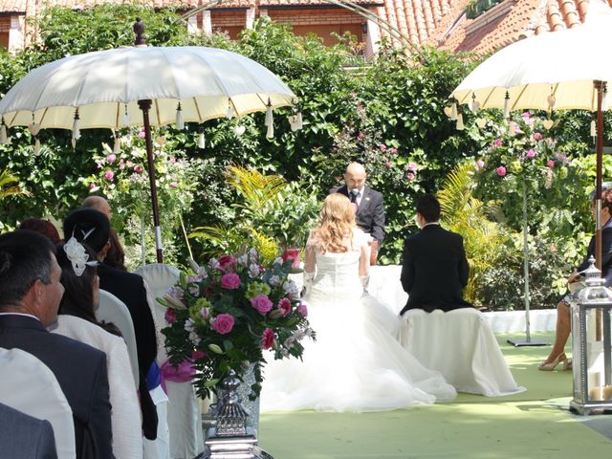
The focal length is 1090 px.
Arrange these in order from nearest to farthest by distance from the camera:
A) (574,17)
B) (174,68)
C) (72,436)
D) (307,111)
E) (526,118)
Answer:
1. (72,436)
2. (174,68)
3. (526,118)
4. (307,111)
5. (574,17)

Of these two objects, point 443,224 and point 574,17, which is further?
point 574,17

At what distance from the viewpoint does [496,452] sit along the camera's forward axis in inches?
289

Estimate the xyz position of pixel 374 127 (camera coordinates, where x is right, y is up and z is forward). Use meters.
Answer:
(0.97, 1.45, 15.58)

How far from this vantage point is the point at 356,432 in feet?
26.6

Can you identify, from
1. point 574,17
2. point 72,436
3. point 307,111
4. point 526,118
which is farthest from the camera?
point 574,17

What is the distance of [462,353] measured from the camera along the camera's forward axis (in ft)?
32.4

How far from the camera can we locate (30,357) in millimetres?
2686

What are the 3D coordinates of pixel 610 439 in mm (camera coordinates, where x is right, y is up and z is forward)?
(2137, -1472, 7672)

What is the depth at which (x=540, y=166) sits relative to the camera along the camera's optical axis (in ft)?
40.7

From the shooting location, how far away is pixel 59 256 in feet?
13.8

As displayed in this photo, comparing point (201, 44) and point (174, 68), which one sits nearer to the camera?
point (174, 68)

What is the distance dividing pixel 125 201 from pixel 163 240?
106 cm

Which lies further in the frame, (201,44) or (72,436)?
(201,44)

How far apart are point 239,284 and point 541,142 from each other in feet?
24.3

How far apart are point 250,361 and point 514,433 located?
2884 millimetres

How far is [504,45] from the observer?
19.2m

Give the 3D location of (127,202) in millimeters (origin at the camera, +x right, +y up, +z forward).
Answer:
(-2189, 334, 13422)

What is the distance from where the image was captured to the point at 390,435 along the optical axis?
8.01 meters

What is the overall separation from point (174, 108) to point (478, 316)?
10.9 ft

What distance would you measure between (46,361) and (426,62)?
534 inches

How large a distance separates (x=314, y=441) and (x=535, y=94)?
16.2ft

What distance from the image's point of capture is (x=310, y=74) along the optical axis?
15758mm
